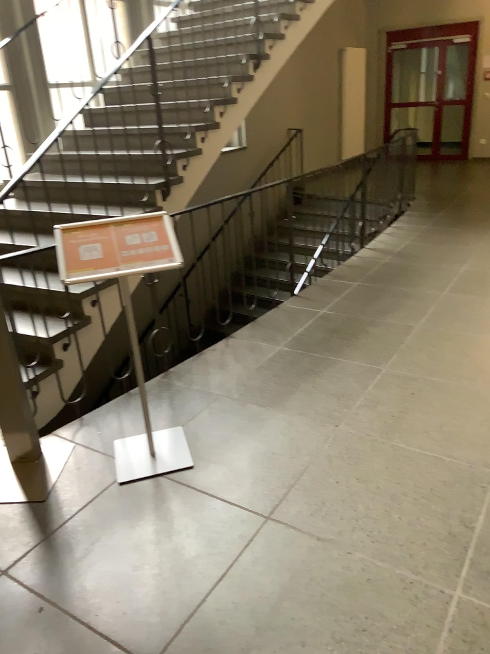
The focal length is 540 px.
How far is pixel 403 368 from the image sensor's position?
121 inches

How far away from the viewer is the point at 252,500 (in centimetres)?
216

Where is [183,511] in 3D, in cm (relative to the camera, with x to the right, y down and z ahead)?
(-24, 75, 212)

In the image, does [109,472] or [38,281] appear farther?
[38,281]

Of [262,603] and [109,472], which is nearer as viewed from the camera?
[262,603]

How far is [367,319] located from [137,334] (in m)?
1.61

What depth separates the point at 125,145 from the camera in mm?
4566

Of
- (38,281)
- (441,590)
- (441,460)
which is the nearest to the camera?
(441,590)

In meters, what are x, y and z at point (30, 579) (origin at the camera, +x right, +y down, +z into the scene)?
(-0.73, 0.89, 1.86)

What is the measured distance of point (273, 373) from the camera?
10.3 feet

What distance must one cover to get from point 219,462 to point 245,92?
336 cm

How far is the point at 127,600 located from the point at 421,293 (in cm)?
314

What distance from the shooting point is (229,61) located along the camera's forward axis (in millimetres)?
4312

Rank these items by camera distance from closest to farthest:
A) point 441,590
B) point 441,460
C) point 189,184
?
point 441,590 → point 441,460 → point 189,184

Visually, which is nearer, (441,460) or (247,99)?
(441,460)

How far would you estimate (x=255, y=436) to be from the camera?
8.40 feet

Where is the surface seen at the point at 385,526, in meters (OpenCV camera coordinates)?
(0.52, 0.75, 1.98)

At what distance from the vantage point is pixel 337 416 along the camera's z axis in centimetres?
268

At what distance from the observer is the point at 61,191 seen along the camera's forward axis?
4262 millimetres

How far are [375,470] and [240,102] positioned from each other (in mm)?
3387

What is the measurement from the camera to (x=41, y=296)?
331 cm

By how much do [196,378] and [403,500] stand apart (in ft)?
4.62

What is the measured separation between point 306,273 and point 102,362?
198cm
